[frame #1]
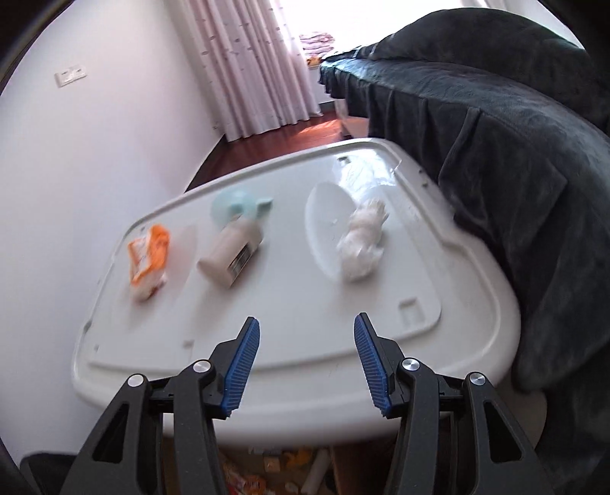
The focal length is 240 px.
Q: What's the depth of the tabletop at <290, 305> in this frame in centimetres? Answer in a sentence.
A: I'd say 22.4 centimeters.
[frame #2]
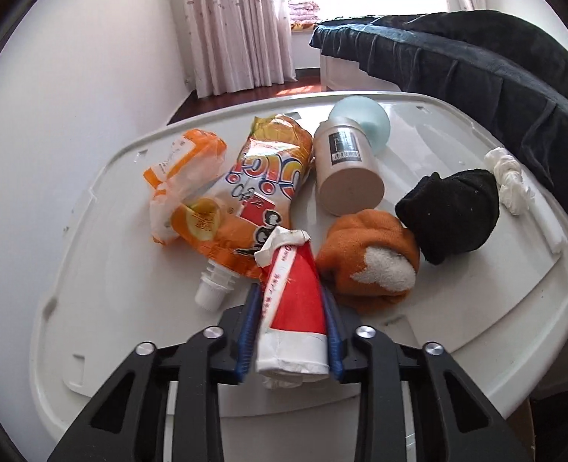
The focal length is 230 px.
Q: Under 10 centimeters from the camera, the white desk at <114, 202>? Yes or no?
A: No
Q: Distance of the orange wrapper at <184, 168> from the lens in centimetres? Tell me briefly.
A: About 13.5 centimeters from the camera.
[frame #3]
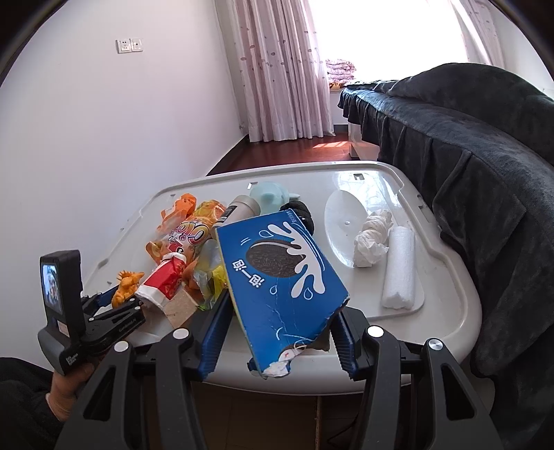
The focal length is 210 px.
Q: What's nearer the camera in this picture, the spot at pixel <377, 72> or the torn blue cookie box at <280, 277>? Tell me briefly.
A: Should be the torn blue cookie box at <280, 277>.
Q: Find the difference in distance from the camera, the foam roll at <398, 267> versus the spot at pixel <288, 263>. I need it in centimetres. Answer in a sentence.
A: The foam roll at <398, 267> is 10.7 centimeters farther back.
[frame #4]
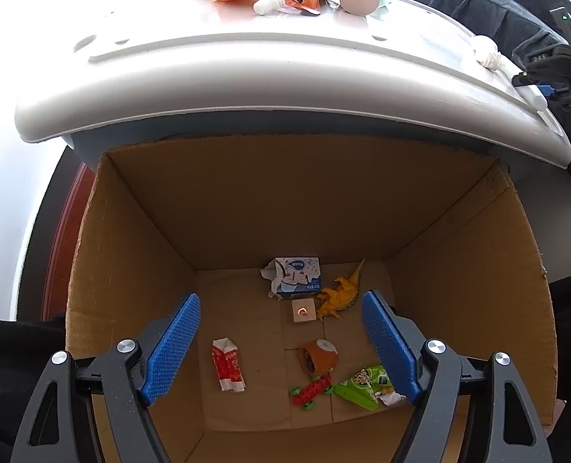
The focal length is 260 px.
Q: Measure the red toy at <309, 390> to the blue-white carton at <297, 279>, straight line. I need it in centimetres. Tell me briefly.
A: 18.0 centimeters or so.
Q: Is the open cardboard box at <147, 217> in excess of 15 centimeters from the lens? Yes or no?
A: Yes
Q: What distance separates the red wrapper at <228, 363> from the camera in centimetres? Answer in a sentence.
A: The camera is 34.5 centimeters from the red wrapper at <228, 363>.
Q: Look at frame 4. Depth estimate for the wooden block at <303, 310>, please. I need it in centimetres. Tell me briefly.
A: Somewhere near 37.7 centimeters.
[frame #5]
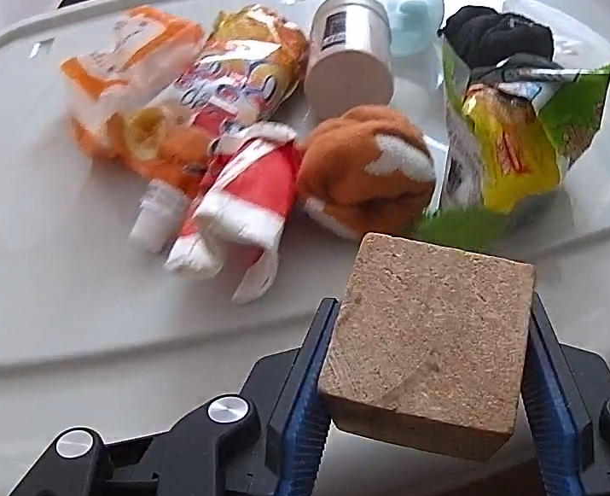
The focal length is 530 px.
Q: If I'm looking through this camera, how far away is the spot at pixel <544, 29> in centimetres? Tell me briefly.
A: About 24.5 centimeters from the camera.
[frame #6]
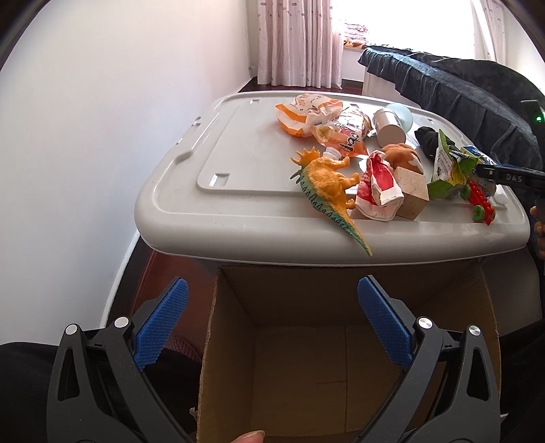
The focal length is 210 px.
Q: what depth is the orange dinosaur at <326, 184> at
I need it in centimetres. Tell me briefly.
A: Approximately 16.9 centimeters.
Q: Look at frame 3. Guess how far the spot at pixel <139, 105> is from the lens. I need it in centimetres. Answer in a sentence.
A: It's 65.2 centimeters away.
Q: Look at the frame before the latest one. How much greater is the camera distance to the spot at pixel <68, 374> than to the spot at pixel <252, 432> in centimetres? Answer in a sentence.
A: The gap is 10.8 centimeters.
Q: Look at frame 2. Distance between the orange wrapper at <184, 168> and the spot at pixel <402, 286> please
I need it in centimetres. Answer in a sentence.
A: I get 14.3 centimeters.
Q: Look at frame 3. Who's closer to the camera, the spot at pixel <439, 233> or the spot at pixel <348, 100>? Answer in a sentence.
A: Pretty sure it's the spot at pixel <439, 233>.
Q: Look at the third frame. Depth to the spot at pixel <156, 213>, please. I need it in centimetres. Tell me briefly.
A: 44.8 centimeters from the camera.
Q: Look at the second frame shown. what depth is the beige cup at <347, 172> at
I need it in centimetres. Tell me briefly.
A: Approximately 13.8 centimeters.
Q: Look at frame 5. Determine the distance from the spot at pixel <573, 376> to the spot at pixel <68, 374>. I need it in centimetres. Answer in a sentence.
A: That's roughly 18.0 centimeters.
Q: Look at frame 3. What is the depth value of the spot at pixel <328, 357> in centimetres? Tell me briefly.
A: Depth: 17.0 centimeters.
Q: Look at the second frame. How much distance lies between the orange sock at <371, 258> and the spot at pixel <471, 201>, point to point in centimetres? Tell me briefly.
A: Looks like 7.6 centimeters.
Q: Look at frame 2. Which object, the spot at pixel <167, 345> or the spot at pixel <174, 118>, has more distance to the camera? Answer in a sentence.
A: The spot at pixel <174, 118> is further away.
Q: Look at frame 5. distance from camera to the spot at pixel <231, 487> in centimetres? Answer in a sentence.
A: That's 7.1 centimeters.
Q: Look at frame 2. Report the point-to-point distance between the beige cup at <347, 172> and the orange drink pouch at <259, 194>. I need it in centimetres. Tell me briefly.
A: roughly 5.6 centimeters
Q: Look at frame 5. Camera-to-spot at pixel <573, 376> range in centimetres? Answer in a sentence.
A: I'd estimate 8.0 centimeters.
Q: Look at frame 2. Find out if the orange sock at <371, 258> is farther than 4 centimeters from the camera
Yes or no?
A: Yes
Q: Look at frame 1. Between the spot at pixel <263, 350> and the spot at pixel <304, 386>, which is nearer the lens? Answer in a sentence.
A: It's the spot at pixel <304, 386>.
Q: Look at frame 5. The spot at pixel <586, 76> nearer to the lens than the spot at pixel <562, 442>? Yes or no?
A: No
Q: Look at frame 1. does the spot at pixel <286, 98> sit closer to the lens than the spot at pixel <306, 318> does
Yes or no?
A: No
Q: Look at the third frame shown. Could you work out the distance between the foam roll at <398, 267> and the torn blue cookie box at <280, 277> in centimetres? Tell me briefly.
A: 17.2 centimeters
